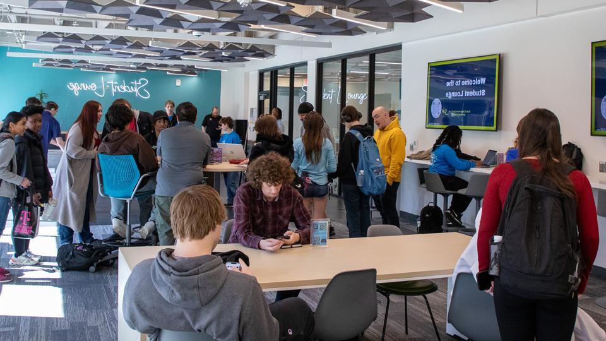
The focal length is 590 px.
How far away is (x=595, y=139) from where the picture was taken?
19.9 feet

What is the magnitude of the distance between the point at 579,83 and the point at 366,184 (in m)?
2.57

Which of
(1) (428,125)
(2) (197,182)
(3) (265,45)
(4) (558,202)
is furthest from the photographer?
(3) (265,45)

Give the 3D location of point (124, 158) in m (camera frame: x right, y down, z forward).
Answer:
(-1.66, -0.11, 5.49)

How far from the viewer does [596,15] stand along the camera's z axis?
6004 millimetres

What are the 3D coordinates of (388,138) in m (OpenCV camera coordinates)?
(0.99, -0.37, 6.84)

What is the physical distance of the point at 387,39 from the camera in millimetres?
9398

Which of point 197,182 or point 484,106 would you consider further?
point 484,106

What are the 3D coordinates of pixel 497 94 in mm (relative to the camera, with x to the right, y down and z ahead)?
(2389, -933, 7238)

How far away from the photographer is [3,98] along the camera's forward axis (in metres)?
17.0

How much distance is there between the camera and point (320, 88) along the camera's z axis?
1198cm

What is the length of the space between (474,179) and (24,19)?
10557 millimetres

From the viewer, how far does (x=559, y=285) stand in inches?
90.9

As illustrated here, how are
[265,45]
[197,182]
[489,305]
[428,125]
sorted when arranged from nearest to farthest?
[489,305] → [197,182] → [428,125] → [265,45]

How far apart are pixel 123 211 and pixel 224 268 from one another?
4.77m

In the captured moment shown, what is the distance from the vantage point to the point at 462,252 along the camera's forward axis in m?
3.52

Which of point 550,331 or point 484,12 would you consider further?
point 484,12

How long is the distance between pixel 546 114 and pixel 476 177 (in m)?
4.12

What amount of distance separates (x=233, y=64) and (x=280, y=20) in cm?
772

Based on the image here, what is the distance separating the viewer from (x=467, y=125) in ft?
25.4

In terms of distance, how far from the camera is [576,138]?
6262 millimetres

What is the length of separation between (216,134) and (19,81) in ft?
24.0

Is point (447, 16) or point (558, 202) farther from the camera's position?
point (447, 16)
